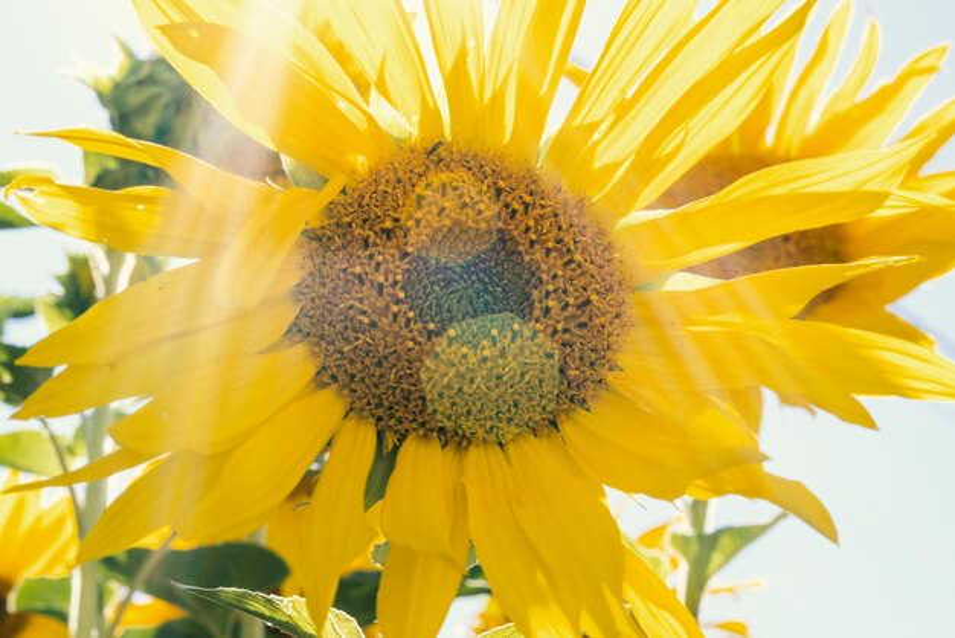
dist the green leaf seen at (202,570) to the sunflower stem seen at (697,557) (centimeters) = 29.0
